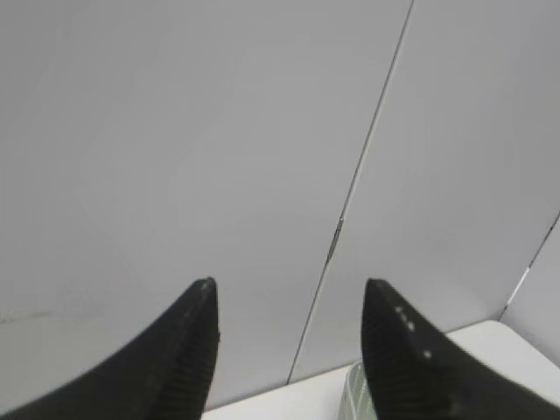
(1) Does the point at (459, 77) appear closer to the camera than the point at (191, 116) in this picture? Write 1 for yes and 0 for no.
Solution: 0
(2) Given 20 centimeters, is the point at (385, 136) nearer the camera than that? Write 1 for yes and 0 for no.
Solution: 0
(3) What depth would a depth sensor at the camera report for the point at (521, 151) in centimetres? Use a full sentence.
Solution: In this image, the depth of the point at (521, 151) is roughly 49.4 centimeters.
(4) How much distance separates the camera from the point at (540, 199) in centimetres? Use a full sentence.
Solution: From the viewpoint of this photo, the point at (540, 199) is 57.4 centimeters away.
